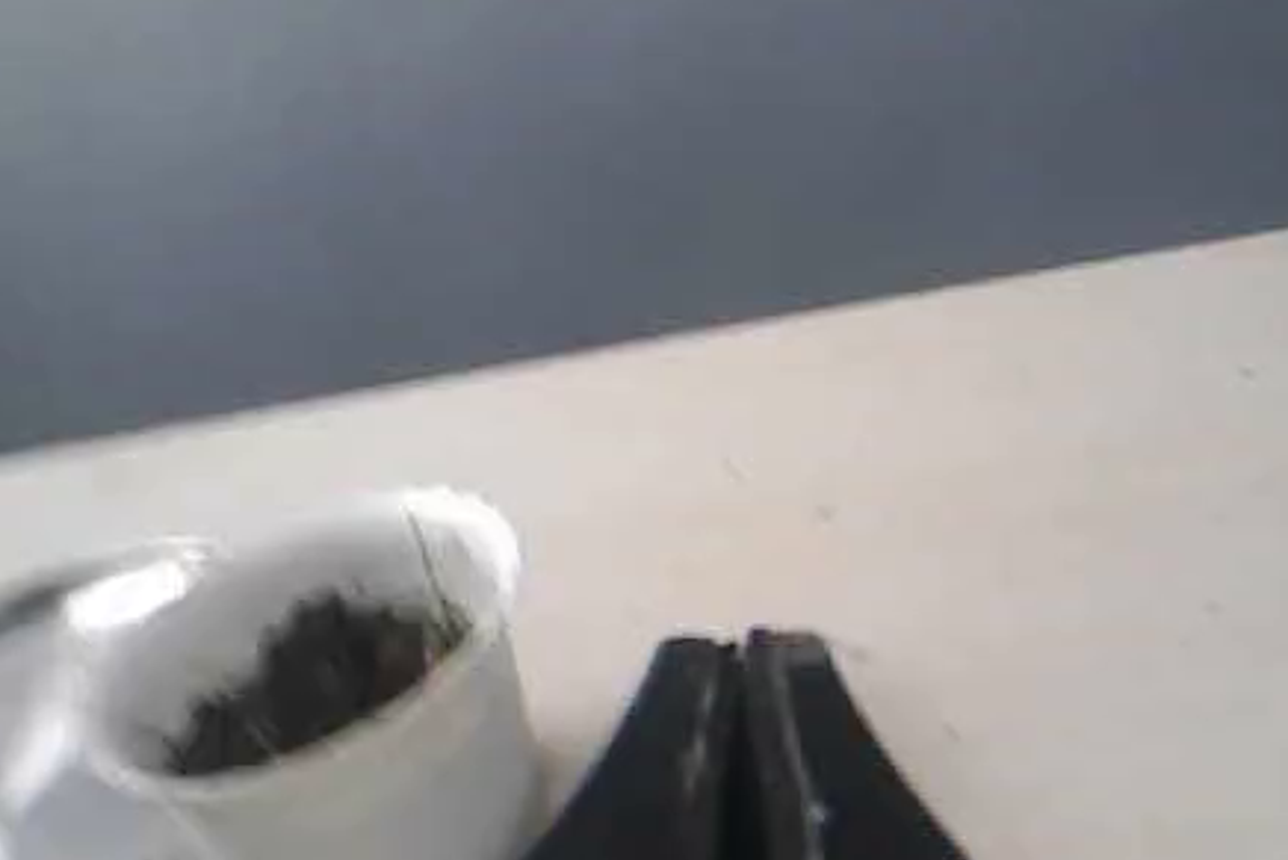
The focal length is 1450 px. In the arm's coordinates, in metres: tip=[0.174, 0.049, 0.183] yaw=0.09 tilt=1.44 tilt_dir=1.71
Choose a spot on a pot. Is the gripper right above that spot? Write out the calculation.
Pot: at (350, 752)
Spot straight below the gripper: below the picture
Gap right in the picture ≈ -0.138 m
Gap up in the picture ≈ 0.175 m
Picture right, in the arm's axes = (cos(yaw), sin(yaw)) = (cos(0.09), sin(0.09)) = (0.996, 0.090)
Picture up, in the arm's axes = (-sin(yaw), cos(yaw)) = (-0.090, 0.996)
Move = gap right × picture right + gap up × picture up = -0.138 × (0.996, 0.090) + 0.175 × (-0.090, 0.996) = (-0.153, 0.162) m
New position = tip + move = (0.174, 0.049) + (-0.153, 0.162) = (0.021, 0.211) m
Distance to move = √((-0.153)² + 0.162²) = 0.223 m
Lined up (within 0.02 m)? 0.223 ≥ 0.02, so no
